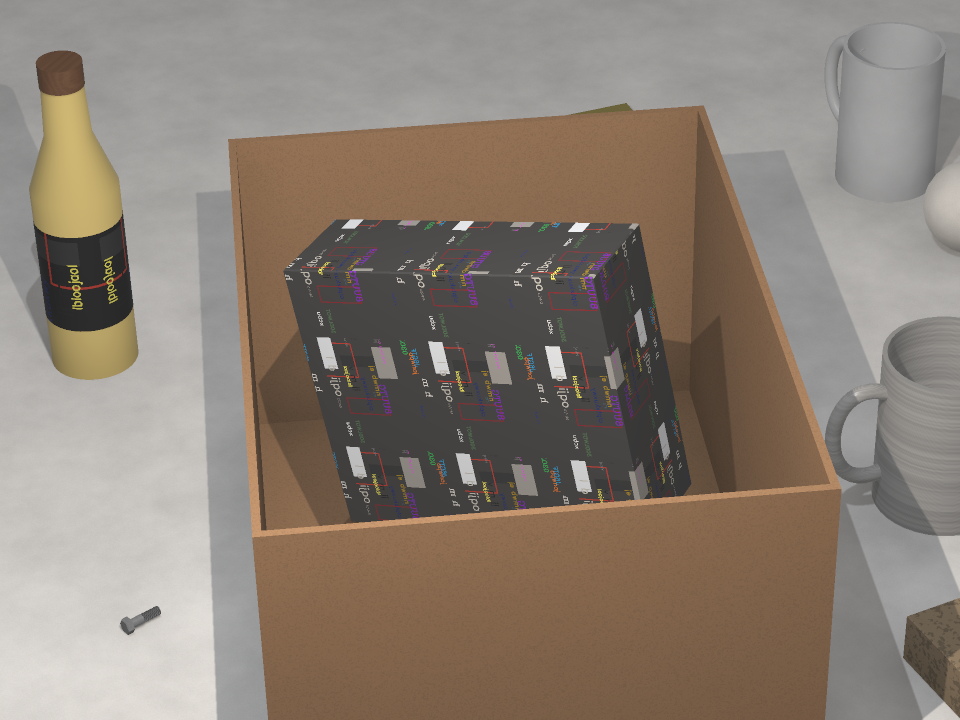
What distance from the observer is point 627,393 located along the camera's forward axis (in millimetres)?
1416

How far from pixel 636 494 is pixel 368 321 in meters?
0.17

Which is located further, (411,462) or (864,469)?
(864,469)

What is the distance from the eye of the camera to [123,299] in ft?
5.98

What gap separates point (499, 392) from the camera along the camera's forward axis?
1.44 metres

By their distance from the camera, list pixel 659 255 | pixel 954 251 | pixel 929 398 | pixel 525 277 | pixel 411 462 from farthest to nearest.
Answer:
pixel 954 251
pixel 659 255
pixel 929 398
pixel 411 462
pixel 525 277

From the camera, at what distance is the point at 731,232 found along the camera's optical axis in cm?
160.2

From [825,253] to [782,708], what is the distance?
57.9cm

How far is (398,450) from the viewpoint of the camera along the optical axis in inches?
58.81

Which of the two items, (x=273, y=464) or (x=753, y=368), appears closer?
(x=753, y=368)

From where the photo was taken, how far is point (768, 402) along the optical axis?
1524 millimetres

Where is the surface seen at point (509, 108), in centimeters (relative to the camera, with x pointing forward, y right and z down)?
(214.0, 2.4, -20.1)

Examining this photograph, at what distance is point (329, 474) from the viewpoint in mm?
1744

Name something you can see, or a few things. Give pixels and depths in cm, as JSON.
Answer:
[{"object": "mug", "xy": [886, 109], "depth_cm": 196.7}, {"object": "box", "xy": [487, 365], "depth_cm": 143.5}]

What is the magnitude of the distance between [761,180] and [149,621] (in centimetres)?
65.5

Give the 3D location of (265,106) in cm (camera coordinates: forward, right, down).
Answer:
(215.1, -17.2, -20.3)

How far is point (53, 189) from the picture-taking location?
1.76 m

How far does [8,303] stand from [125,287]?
0.14 m
